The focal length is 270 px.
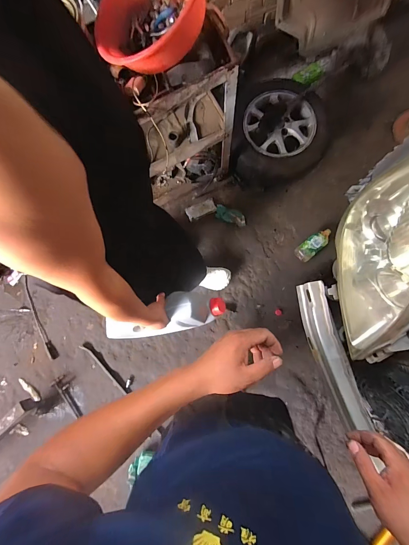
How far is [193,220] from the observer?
1570 millimetres

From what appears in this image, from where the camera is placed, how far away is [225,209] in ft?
5.074

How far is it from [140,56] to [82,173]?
698mm

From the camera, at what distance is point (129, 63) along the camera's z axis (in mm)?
772

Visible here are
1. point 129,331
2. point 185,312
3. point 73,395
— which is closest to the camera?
point 185,312

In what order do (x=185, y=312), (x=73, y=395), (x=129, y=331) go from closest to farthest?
(x=185, y=312) < (x=129, y=331) < (x=73, y=395)

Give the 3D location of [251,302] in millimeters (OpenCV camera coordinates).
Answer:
(255, 164, 1487)

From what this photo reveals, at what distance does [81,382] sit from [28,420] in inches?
12.64

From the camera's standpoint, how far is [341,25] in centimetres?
149.6

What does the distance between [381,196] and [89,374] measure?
4.976 feet

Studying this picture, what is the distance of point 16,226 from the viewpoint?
228 mm

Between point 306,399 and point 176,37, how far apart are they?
1556mm

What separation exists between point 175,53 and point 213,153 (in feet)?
2.081

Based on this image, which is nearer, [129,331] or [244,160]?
[129,331]

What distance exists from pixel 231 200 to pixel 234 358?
128.9cm

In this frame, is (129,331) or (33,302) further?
(33,302)

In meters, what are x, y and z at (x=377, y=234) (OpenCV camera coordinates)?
(0.387, -0.084, 0.610)

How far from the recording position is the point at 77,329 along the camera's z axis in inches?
59.57

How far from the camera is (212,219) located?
5.131ft

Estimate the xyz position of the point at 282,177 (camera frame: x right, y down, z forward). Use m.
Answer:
(0.431, -0.526, 1.507)

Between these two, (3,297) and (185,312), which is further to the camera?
(3,297)

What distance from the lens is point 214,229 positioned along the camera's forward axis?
1.568 m

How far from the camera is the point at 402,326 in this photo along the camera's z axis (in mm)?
545
